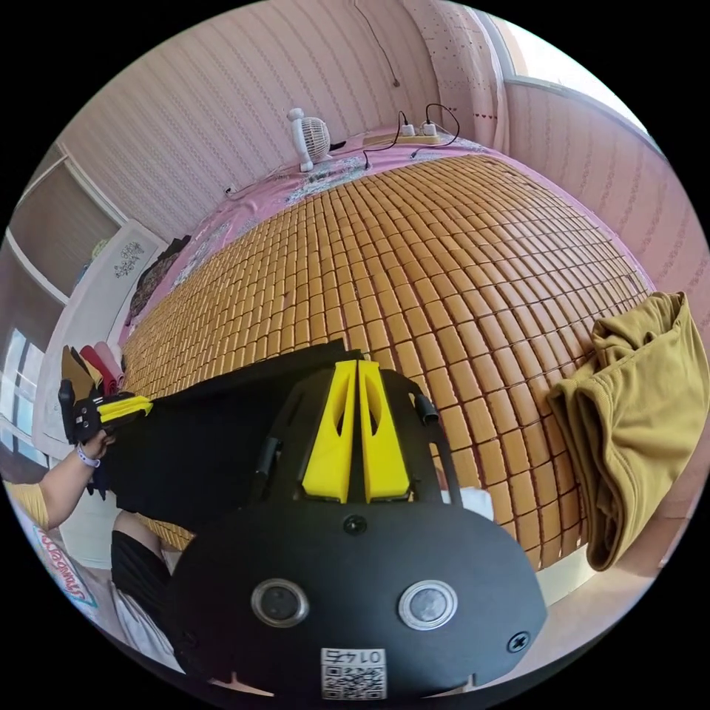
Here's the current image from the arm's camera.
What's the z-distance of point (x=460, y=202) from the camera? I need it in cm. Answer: 29.3 centimetres.
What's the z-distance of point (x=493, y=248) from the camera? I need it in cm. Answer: 23.4 centimetres.
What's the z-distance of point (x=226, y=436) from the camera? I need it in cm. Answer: 23.5 centimetres.
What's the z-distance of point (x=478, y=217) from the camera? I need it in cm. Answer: 26.8 centimetres.
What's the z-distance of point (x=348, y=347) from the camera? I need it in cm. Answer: 23.9 centimetres.
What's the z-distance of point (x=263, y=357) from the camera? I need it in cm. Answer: 27.6 centimetres.
